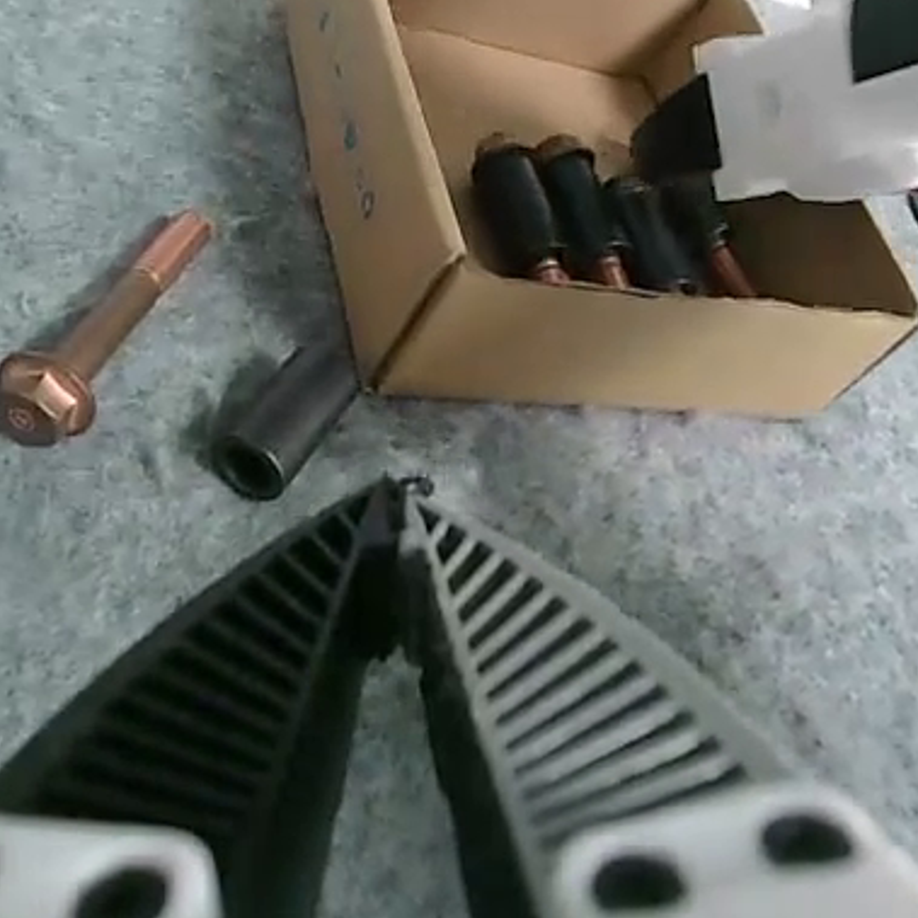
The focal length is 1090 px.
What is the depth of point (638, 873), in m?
0.073
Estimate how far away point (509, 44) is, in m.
0.382
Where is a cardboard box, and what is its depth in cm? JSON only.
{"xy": [660, 354], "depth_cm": 27.8}
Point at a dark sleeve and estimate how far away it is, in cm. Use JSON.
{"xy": [284, 427], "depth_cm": 23.0}
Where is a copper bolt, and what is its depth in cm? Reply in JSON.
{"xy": [102, 330], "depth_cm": 23.1}
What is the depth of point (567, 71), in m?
0.392
